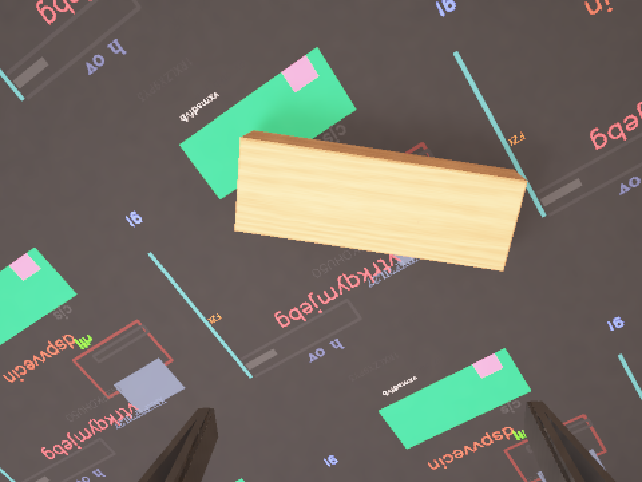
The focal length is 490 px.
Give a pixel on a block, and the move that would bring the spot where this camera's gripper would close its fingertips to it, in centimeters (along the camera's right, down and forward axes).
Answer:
(376, 200), offset (1.2, -6.1, 9.1)

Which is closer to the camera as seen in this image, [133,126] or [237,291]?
[133,126]

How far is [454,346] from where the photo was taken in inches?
10.21

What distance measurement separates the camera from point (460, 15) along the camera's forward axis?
0.674 feet

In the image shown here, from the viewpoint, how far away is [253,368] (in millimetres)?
278

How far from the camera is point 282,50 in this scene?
0.22m

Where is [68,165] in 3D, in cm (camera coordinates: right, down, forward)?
(-12.2, -3.7, 24.9)

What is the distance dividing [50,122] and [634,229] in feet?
0.93

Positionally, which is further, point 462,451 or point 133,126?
point 462,451

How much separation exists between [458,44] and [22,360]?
0.29 metres

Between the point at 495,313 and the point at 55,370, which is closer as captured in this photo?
the point at 495,313

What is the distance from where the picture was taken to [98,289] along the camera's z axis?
0.891 feet

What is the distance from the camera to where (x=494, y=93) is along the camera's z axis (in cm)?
21.4

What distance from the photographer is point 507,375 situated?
10.30 inches

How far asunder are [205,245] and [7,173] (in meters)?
0.10

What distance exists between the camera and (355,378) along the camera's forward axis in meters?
0.27

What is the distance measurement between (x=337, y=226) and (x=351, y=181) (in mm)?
21

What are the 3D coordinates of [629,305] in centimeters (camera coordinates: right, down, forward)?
(15.7, 3.3, 24.0)
